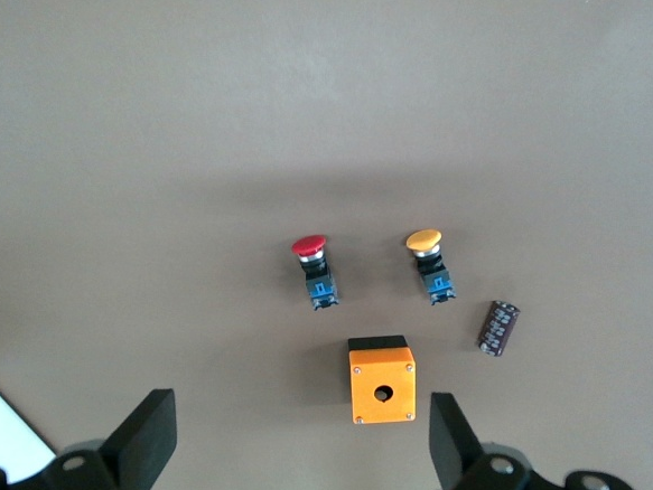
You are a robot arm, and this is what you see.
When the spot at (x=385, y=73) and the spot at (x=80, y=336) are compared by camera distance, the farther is the spot at (x=80, y=336).
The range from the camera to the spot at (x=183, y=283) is 51.3 centimetres.
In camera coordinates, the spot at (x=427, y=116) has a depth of 46.3 centimetres.
